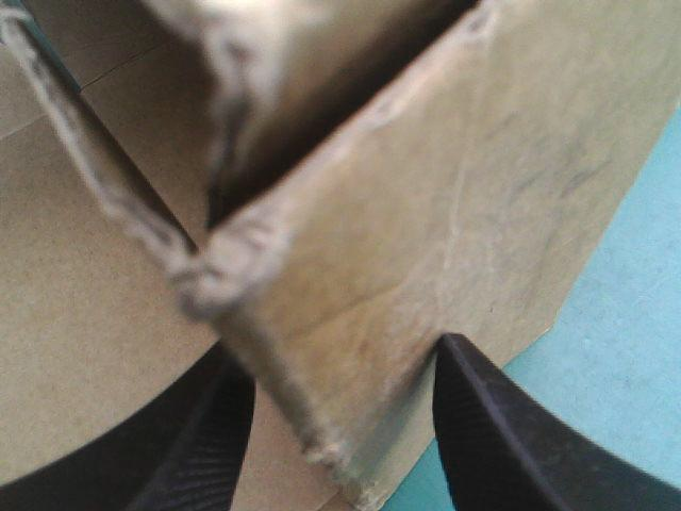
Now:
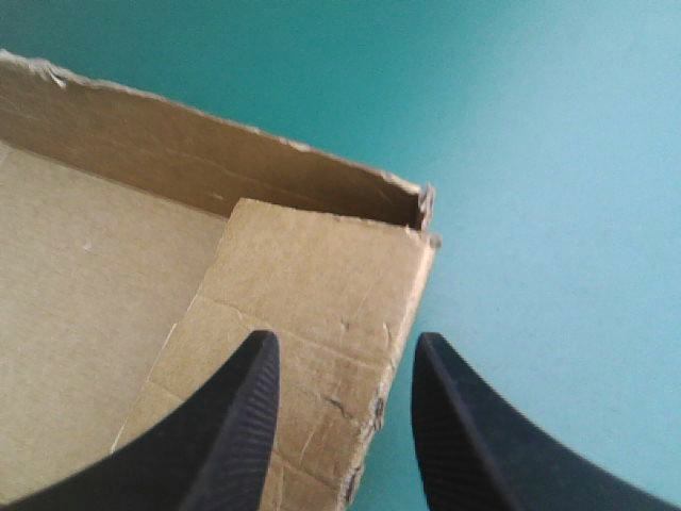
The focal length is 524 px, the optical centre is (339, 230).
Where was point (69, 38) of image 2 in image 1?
out of view
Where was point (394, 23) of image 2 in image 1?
out of view
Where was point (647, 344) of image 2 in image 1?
out of view
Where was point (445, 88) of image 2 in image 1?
out of view
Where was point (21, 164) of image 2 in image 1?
out of view
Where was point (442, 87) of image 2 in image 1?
out of view
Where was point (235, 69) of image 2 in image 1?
out of view
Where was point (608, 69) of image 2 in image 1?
out of view
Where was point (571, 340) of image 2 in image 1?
out of view
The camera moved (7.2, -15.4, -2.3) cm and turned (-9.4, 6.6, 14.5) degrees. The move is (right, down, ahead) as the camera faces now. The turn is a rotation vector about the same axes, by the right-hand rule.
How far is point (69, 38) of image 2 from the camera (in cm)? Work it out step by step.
Same point in image 1: out of view, so can't triangulate
Depth by eye ≈ 36.4 cm
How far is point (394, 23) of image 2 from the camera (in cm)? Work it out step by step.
Same point in image 1: out of view, so can't triangulate
Depth by eye ≈ 34.5 cm
